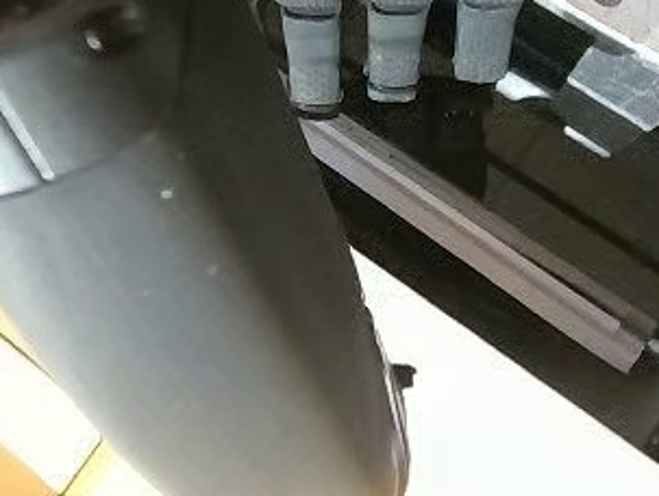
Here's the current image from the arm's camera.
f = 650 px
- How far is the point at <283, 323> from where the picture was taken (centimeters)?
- 7.5 centimeters.
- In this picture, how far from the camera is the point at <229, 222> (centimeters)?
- 6.6 centimeters.
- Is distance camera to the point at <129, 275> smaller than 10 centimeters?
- Yes.
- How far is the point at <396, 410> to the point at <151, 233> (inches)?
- 2.4 inches.
